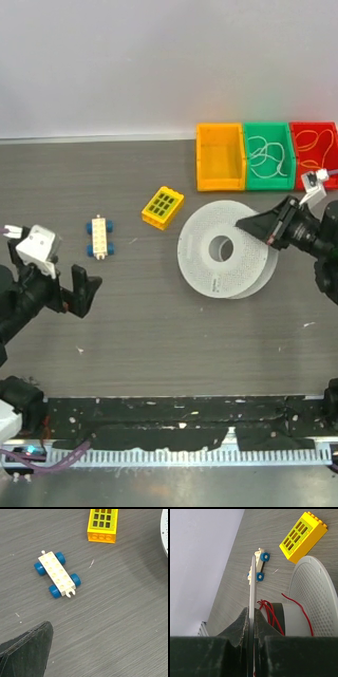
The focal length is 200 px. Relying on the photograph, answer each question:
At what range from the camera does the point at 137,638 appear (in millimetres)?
368

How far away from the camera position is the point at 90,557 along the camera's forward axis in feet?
1.496

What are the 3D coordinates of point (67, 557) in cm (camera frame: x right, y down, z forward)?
(-3.4, -7.8, 46.0)

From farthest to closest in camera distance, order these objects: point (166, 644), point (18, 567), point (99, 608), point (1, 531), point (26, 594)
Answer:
point (1, 531), point (18, 567), point (26, 594), point (99, 608), point (166, 644)

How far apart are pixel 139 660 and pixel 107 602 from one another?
13.1 cm

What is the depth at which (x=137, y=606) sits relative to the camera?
0.397 m

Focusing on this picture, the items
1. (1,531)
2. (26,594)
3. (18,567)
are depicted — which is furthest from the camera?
(1,531)

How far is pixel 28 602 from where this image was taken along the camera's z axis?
422mm

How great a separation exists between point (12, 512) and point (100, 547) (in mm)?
238

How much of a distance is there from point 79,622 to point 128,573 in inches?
6.08

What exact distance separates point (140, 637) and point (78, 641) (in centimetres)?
12.0

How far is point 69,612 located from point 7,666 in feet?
1.036

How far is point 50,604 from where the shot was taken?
1.361ft

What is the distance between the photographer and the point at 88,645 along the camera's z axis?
373 millimetres

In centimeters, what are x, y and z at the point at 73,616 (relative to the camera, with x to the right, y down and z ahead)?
(-1.9, 4.7, 40.0)

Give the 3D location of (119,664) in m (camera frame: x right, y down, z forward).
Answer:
(0.064, 0.132, 0.352)

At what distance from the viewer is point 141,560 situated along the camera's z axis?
44.3 cm

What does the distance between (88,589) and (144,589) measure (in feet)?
0.391

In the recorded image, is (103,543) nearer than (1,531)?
Yes

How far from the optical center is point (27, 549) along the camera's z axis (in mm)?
479

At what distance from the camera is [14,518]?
0.521 m

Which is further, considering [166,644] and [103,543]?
[103,543]

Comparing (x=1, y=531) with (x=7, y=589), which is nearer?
(x=7, y=589)
